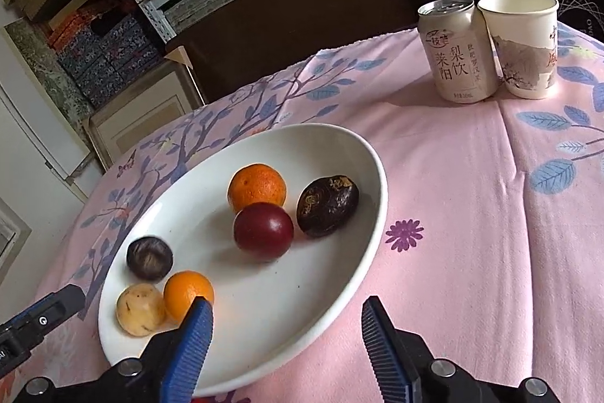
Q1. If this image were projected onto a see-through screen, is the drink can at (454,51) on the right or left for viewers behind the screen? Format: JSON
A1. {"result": "left"}

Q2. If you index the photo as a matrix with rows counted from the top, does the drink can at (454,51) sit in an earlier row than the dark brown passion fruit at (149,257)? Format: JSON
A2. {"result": "yes"}

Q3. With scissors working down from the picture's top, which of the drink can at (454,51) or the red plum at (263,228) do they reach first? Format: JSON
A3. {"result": "the drink can"}

